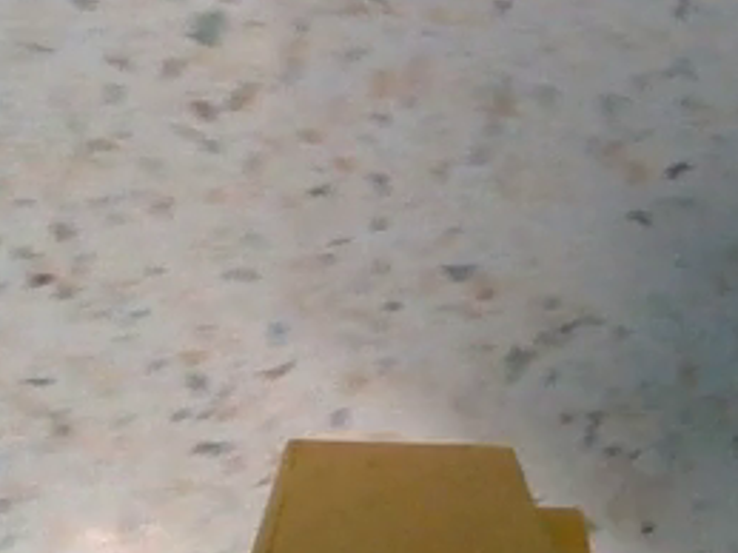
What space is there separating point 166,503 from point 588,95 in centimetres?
7.2

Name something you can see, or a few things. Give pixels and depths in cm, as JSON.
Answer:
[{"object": "yellow-orange lego", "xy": [397, 548], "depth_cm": 6.9}]

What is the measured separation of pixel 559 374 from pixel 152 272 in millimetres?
52

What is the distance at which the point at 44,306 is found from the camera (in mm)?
146

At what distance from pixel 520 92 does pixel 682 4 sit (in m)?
0.02

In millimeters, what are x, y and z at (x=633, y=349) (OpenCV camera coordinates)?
(29, 8, 120)

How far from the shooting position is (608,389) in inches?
4.76

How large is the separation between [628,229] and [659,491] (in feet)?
0.09

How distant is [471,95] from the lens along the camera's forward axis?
4.91 inches

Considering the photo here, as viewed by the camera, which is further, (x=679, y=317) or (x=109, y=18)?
(x=109, y=18)

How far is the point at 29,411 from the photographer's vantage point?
5.80 inches

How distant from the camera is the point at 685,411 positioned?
0.12 metres

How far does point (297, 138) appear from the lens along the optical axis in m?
0.13

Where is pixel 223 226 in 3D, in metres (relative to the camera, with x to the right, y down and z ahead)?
(-0.018, -0.006, 0.136)

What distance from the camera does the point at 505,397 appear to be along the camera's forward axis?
125 millimetres

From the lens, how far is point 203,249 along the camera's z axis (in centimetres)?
13.7

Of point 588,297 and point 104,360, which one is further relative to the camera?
point 104,360
